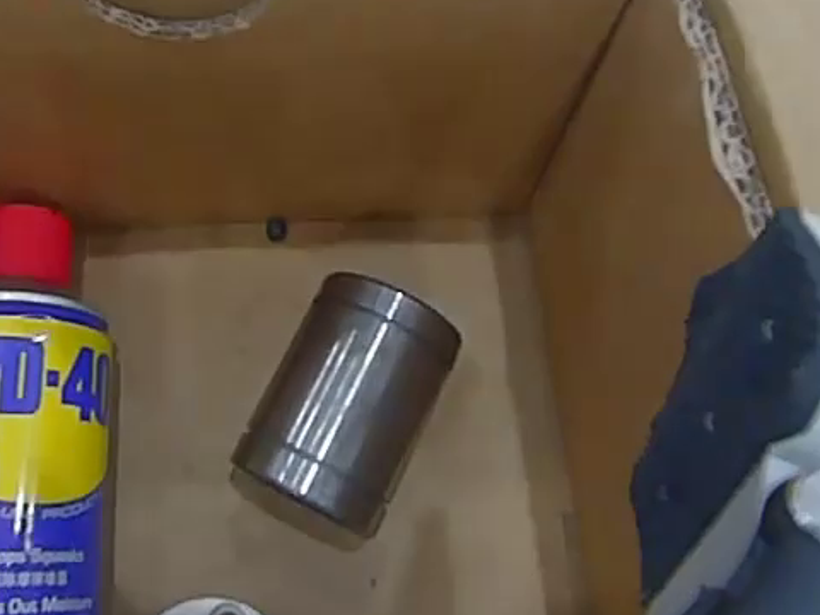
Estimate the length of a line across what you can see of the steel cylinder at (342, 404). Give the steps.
Physical span ≈ 4.9 cm
Endpoints: (275, 371), (415, 441)
Span in the image = √((415 - 275)² + (441 - 371)²) = 157 px
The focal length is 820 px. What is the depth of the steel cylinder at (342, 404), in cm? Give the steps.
Distance = focal length · physical span / span in the image = 820 · 4.9 / 157 = 25.6 cm
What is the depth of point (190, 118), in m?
0.245
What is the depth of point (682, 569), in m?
0.079
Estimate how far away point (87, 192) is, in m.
0.289
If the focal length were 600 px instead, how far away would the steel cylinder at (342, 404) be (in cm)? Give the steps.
Distance = focal length · physical span / span in the image = 600 · 4.9 / 157 = 18.7 cm
